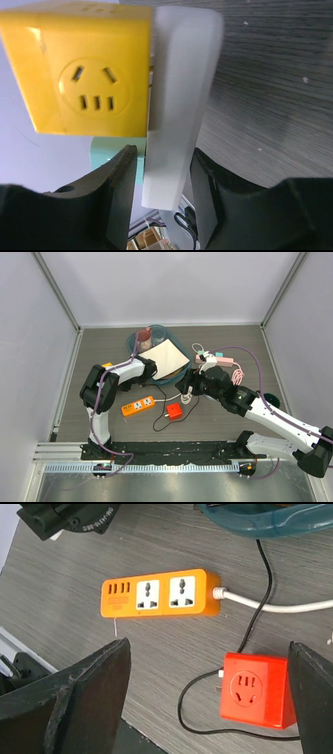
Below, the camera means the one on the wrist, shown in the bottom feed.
Q1. How far must the end effector move forward until its tips are level with the red cube socket at [256, 689] in meters?
A1. 0.057

Q2. On which side, left or right, of the fingers is the red cube socket at [256, 689]?
A2. right

